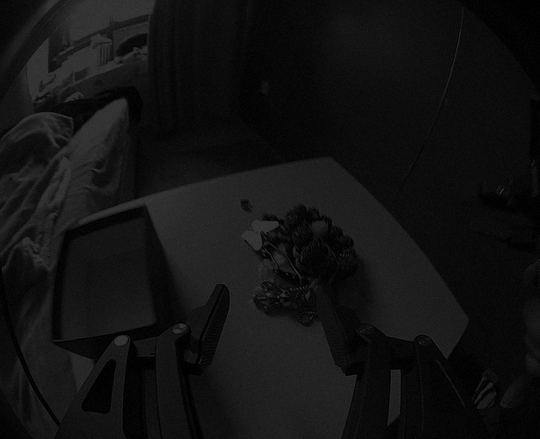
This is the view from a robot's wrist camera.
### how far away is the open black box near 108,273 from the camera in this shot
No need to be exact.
It's about 17 cm away.

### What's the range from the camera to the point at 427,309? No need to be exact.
Looks like 18 cm.

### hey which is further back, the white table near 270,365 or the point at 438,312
Probably the point at 438,312.

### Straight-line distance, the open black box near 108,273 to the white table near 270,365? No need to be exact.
I get 18 cm.

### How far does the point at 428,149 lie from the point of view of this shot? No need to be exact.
It's 42 cm away.

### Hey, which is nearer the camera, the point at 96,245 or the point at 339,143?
Closer: the point at 96,245

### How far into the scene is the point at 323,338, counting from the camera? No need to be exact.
16 cm from the camera.

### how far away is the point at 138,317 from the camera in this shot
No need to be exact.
It's roughly 15 cm from the lens.

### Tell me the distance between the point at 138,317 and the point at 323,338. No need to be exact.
About 17 cm apart.

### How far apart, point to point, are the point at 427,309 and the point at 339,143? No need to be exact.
Just about 71 cm.

